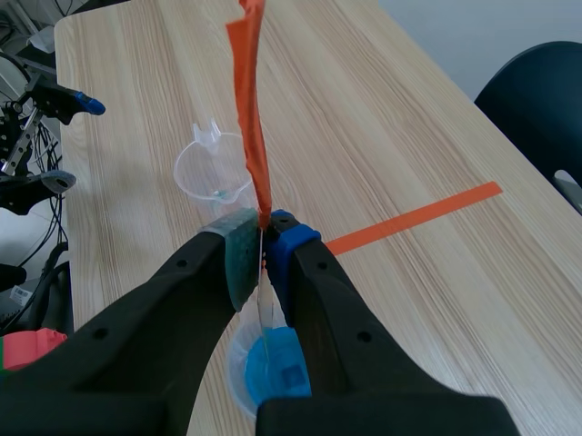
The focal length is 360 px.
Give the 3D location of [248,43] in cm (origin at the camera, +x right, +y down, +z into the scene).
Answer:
(-1.2, -4.4, 8.9)

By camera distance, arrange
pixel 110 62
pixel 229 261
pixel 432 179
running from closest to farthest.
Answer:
pixel 229 261 → pixel 432 179 → pixel 110 62

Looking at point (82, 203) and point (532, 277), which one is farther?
point (82, 203)

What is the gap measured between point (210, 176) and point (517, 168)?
0.41m

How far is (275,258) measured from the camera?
0.361ft

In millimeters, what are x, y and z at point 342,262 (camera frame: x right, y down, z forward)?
(53, 53, 417)

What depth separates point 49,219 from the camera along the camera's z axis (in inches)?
52.00

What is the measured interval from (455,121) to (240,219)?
495mm

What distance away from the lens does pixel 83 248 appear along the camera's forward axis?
447 mm

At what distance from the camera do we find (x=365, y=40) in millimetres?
631

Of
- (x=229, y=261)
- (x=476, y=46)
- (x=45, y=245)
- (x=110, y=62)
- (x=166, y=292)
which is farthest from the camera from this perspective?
(x=45, y=245)

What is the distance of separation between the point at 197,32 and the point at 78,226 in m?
0.42

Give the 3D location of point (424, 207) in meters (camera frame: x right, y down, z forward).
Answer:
(0.160, -0.011, 0.445)

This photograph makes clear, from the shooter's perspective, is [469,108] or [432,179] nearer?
[432,179]

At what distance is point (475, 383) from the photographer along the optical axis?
1.124ft

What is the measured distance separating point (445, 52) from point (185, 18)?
0.72 meters

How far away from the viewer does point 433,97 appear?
546 millimetres

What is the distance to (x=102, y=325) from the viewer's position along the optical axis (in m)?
0.07

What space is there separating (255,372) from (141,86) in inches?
19.76

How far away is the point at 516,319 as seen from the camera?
37.0 cm

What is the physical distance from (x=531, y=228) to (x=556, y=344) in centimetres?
13.4

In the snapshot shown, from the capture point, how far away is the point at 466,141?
1.631 ft

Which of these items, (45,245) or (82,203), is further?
(45,245)
